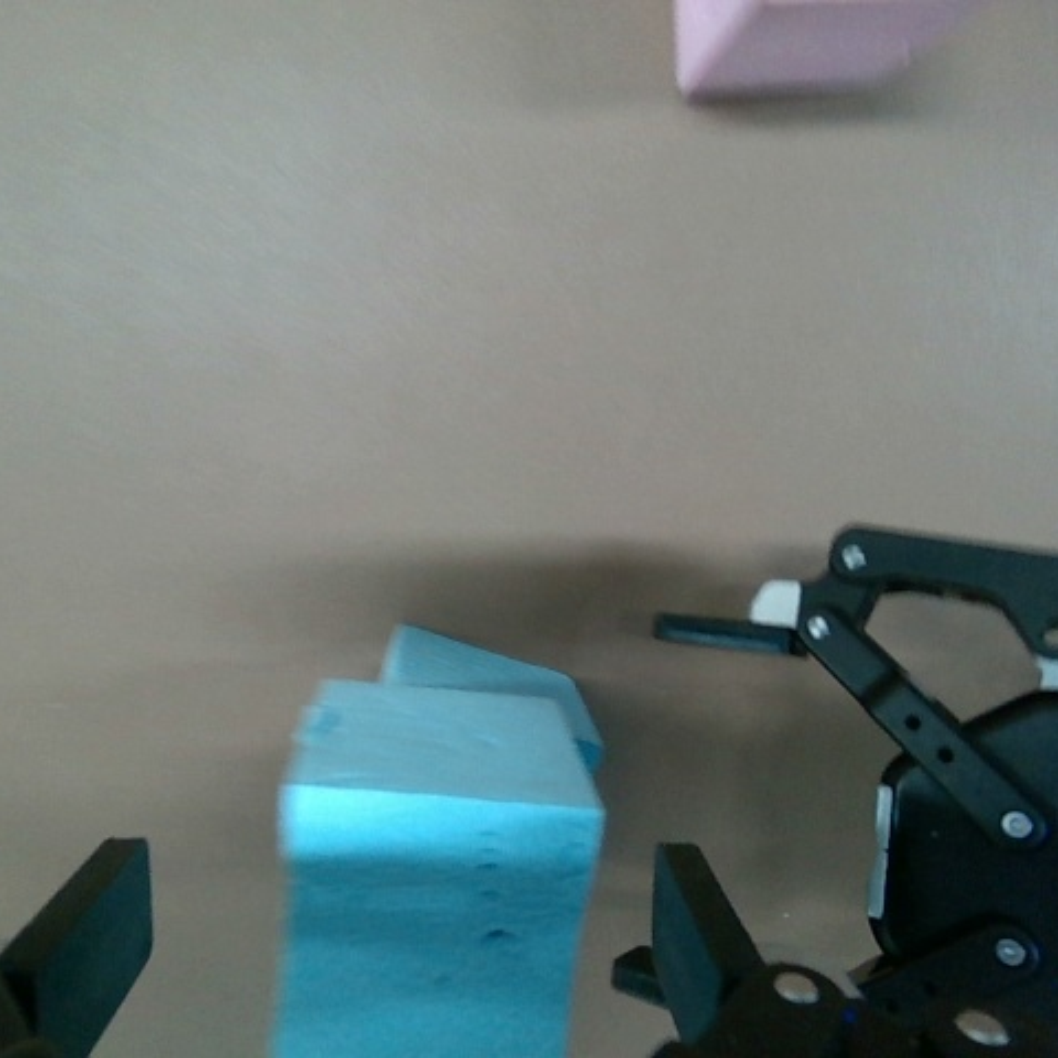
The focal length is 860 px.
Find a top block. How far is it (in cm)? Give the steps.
Pixel: (441, 871)
Endpoints: (287, 868), (591, 879)
Size in the image = sqrt((591 - 287)^2 + (879 - 868)^2) = 304 px
Actual size: about 5.3 cm
Distance from the camera = focal length * actual size / size in the image = 860 * 5.3 / 304 = 15.0 cm
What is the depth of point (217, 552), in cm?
26.6
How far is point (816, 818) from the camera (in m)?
0.290
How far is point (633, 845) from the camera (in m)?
0.289
